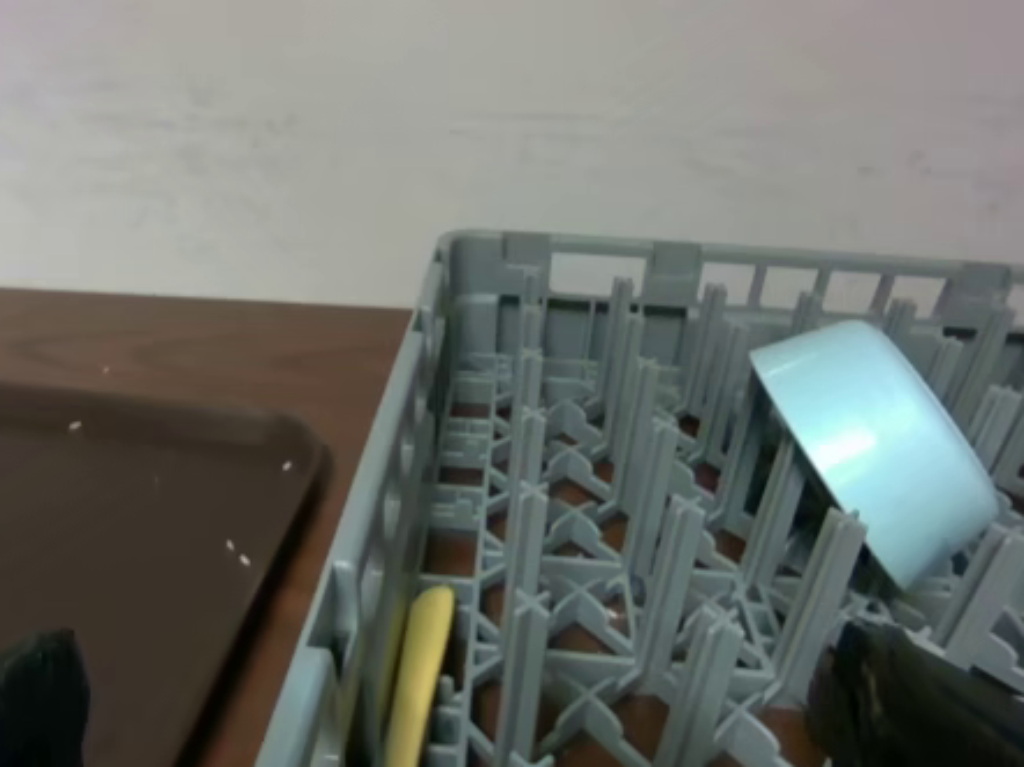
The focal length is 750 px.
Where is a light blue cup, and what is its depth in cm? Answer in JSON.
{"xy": [867, 441], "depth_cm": 28.0}
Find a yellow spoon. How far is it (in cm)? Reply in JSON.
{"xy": [413, 694], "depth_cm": 26.1}
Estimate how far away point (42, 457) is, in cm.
42.0
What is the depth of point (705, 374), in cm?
45.5
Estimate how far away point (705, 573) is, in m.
0.334
